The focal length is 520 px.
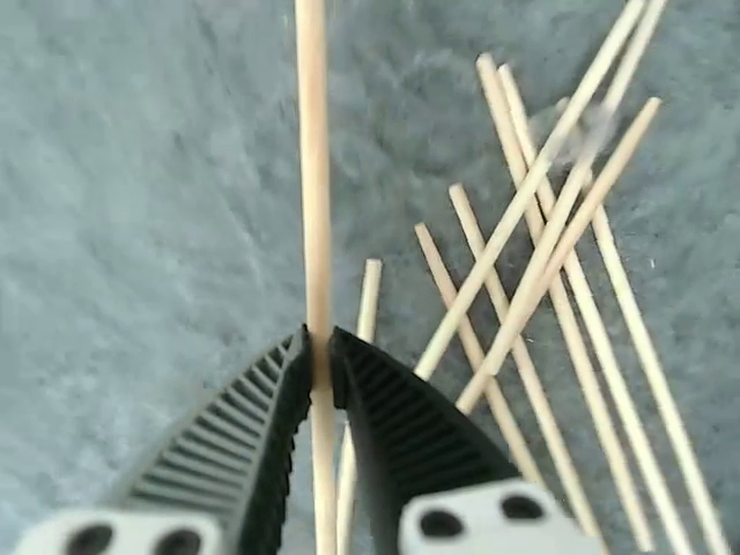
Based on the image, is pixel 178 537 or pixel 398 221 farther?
pixel 398 221

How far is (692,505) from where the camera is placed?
18.7cm

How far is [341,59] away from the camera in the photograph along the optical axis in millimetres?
189

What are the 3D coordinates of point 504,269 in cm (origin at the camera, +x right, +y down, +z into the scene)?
(4.9, -0.4, 18.7)

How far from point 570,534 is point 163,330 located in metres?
0.167

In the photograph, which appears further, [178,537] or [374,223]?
[374,223]

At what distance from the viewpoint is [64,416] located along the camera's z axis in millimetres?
203

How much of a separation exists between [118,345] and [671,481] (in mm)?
209

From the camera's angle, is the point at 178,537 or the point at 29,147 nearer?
the point at 178,537

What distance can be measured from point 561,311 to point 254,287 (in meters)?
0.112

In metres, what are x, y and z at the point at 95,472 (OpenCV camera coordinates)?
(-0.107, 0.075, 0.204)

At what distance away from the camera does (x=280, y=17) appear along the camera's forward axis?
190 mm

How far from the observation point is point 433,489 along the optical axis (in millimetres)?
82

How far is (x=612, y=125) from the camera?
181 millimetres

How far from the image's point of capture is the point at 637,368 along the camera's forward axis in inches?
7.29

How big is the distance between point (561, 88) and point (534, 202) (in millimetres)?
40

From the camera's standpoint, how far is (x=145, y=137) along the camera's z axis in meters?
0.195

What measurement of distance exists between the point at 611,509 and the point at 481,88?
0.520 ft

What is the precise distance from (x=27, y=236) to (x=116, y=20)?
3.47 inches

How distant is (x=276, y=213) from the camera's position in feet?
0.633

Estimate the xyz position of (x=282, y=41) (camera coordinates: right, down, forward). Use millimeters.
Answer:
(-31, -87, 190)
